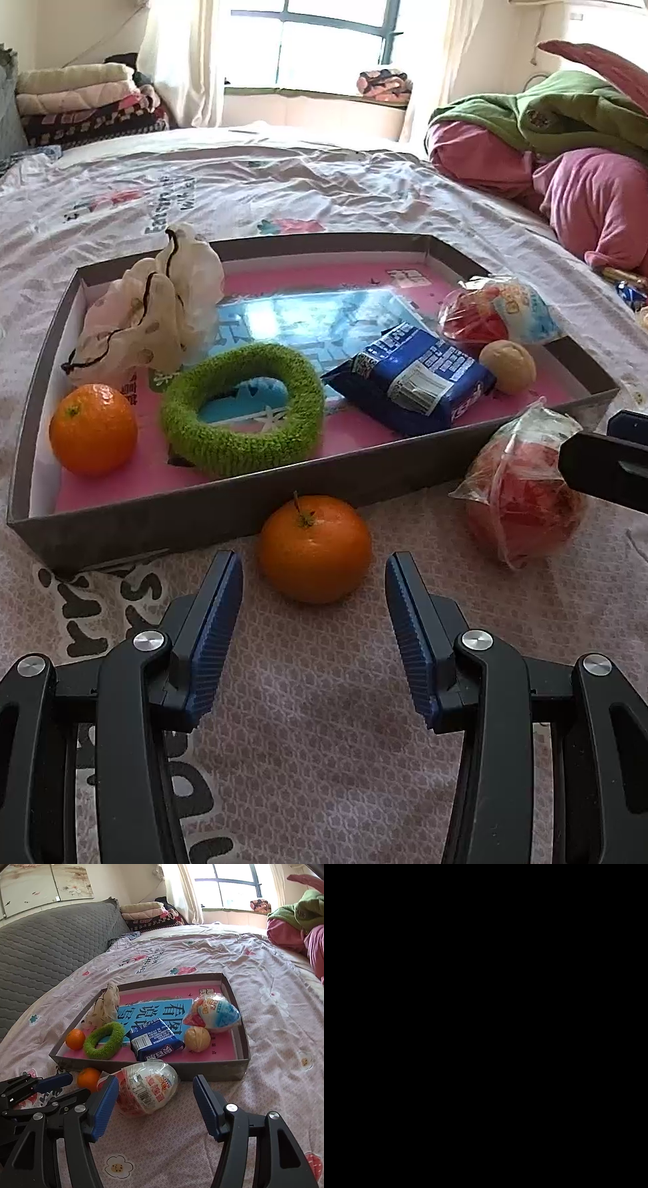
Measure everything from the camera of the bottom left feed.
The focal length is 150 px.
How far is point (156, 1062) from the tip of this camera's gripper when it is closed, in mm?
19

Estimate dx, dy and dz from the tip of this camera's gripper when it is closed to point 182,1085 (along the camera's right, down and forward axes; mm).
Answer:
(27, 20, 38)

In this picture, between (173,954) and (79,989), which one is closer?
(79,989)

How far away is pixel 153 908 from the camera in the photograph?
143.0cm

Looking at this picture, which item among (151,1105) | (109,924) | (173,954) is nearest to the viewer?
(151,1105)

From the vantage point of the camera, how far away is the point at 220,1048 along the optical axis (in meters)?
0.183

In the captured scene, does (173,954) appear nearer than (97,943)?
Yes

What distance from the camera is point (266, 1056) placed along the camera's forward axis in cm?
16.1

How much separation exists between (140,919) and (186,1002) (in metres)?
1.787

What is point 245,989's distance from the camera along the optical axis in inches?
11.41

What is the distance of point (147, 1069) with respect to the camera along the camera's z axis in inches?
5.22

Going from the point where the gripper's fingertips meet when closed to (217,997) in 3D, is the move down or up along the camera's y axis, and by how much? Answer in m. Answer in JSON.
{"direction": "up", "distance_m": 0.085}

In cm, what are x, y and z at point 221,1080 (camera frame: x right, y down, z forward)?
(6.8, 6.1, 15.7)

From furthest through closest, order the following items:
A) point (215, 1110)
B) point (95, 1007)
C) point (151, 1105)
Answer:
1. point (95, 1007)
2. point (151, 1105)
3. point (215, 1110)

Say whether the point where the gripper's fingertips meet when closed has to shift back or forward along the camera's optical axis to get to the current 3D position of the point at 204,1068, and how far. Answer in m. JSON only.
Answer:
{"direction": "forward", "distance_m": 0.021}

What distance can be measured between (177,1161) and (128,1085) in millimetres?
88

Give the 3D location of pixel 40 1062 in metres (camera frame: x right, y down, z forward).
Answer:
(-0.256, 0.070, 0.243)

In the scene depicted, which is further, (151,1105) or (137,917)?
(137,917)

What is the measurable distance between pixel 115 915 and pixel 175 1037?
174.1cm

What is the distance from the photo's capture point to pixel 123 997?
0.363 metres

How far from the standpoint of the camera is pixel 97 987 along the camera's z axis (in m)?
0.456

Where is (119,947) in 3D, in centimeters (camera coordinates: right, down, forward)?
(-26.8, -51.4, 88.0)

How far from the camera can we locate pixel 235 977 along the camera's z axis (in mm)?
340

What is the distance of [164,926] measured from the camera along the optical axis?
158.0 centimetres

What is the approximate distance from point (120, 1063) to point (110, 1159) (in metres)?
0.115

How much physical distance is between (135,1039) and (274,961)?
49.9cm

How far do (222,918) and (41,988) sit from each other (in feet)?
9.021
